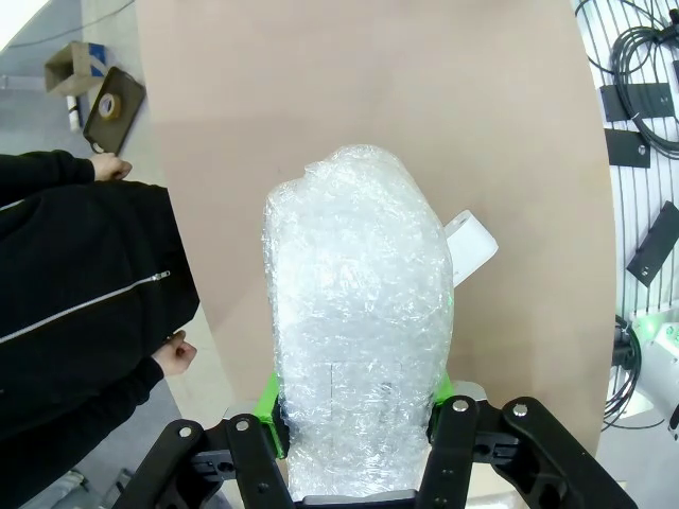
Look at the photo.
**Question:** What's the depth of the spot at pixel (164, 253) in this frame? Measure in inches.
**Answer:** About 24.7 inches

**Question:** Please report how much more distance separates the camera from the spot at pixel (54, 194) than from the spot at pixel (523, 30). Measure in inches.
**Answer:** About 4.1 inches

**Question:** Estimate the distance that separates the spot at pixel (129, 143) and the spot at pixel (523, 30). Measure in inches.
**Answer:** About 65.0 inches

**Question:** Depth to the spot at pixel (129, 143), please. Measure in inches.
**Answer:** About 59.4 inches

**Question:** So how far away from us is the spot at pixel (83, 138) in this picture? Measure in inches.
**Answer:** About 60.0 inches

